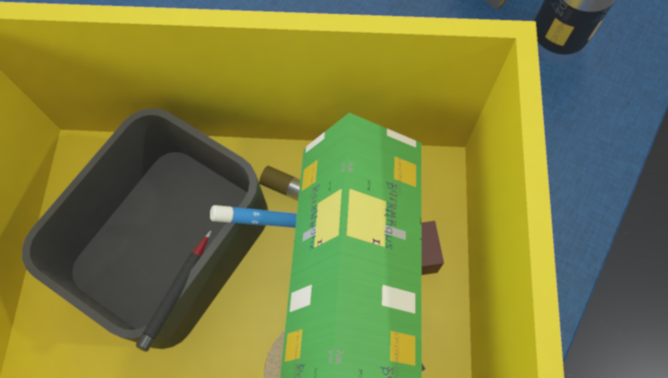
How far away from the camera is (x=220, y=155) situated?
0.46 meters

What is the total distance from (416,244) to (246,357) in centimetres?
17.1

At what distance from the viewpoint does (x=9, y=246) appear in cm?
47.2

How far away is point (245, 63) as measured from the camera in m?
0.42

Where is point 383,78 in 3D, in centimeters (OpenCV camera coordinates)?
(3.6, -8.1, 43.0)

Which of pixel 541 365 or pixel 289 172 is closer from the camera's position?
pixel 541 365

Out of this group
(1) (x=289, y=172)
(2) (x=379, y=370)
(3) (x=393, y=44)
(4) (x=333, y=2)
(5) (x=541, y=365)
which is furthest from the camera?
(4) (x=333, y=2)

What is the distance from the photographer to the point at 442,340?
0.47 metres

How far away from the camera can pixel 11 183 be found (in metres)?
0.47

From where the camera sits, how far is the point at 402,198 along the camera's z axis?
16.39 inches

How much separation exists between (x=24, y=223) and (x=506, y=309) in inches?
15.38

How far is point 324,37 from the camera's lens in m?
0.39

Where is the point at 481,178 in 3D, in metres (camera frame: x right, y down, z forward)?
(0.115, -0.008, 0.458)

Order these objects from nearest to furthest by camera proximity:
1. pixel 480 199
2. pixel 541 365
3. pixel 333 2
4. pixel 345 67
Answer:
pixel 541 365, pixel 345 67, pixel 480 199, pixel 333 2

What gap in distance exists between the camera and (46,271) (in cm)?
44.0

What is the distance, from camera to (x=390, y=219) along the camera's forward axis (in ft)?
1.32

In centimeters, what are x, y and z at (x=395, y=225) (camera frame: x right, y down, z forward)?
(4.3, 2.5, 40.4)

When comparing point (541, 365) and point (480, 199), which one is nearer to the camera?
point (541, 365)

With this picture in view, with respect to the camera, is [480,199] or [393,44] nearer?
[393,44]

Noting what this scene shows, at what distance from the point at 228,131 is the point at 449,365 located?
0.904ft

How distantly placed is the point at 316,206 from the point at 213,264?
3.57 inches

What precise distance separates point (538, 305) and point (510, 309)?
4.7 centimetres

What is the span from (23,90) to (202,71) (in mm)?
161
